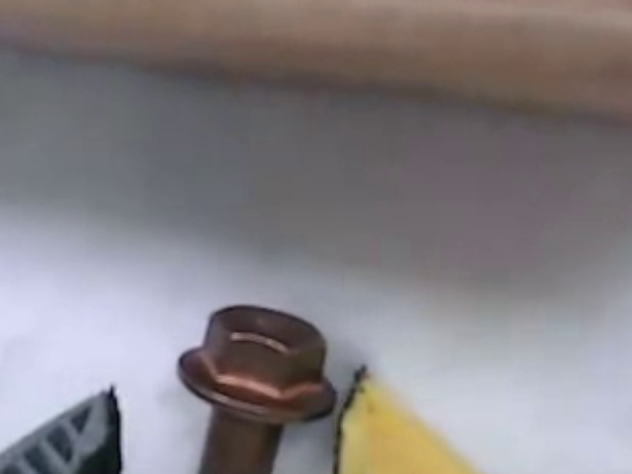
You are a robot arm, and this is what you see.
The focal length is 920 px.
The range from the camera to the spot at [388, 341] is 12 cm.
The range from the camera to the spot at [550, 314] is 12 cm.
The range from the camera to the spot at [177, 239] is 13 cm.
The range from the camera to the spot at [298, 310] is 13 cm.
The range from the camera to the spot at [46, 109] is 14 cm.
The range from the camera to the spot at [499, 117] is 12 cm.
